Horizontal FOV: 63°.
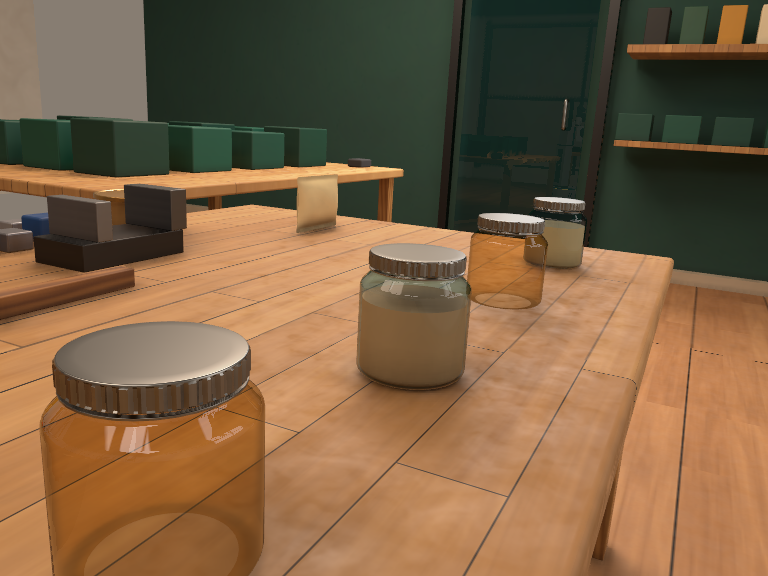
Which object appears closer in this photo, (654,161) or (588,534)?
(588,534)

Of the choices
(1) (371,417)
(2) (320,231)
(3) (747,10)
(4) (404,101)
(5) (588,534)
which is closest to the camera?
(5) (588,534)

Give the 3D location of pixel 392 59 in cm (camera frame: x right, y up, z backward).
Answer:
(7.2, 193.8, -532.6)

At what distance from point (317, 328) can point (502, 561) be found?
18.04 inches

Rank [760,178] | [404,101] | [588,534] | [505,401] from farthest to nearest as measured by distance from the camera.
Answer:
[404,101] > [760,178] > [505,401] > [588,534]

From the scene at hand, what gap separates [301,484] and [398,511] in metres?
0.07

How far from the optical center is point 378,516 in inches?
16.53

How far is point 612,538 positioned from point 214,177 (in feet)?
6.76

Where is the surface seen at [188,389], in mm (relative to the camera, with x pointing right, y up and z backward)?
(-94, -49, -301)

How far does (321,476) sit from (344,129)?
17.848 ft

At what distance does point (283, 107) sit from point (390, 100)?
3.681 ft

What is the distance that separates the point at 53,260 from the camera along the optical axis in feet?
3.39

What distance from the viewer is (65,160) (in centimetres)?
264.7

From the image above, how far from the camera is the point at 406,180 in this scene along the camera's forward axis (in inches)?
216.10

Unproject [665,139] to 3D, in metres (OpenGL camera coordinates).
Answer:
(1.887, 0.996, -4.211)

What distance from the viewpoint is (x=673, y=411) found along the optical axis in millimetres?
2398

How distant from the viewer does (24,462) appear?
461mm

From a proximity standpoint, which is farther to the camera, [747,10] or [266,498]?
[747,10]

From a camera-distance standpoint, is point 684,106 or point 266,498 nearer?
point 266,498

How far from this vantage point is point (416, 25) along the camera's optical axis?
16.973 ft

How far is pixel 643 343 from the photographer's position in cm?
81.3

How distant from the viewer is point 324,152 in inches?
149.72

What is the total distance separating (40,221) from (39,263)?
7.12 inches
